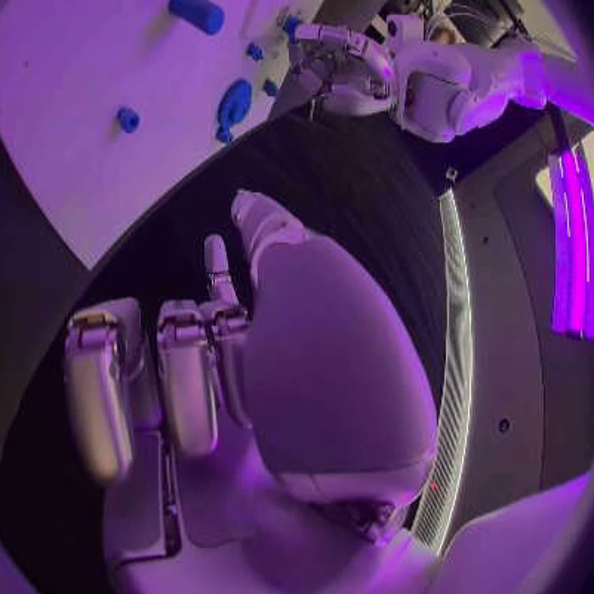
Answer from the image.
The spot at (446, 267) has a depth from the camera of 173 cm.
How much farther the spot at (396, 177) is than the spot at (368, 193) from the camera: 36 cm.
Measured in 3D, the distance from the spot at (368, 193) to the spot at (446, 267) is 122 cm.
